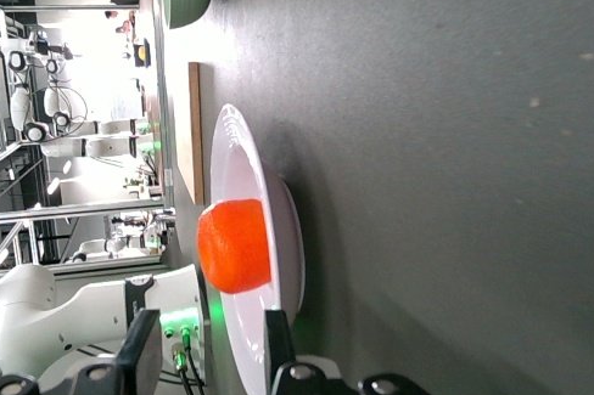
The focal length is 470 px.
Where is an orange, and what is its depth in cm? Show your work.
Pixel: (231, 226)
Edges: (225, 201), (240, 291)
Apparent span = sqrt((240 - 225)^2 + (291 - 201)^2) = 91 px
Actual span: about 6.3 cm
Distance from the camera = focal length * actual span / apparent span = 470 * 6.3 / 91 = 32.5 cm
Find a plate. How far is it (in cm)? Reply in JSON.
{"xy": [242, 175], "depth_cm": 39.5}
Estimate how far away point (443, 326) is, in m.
0.170
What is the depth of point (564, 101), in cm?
11.5
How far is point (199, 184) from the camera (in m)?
0.787
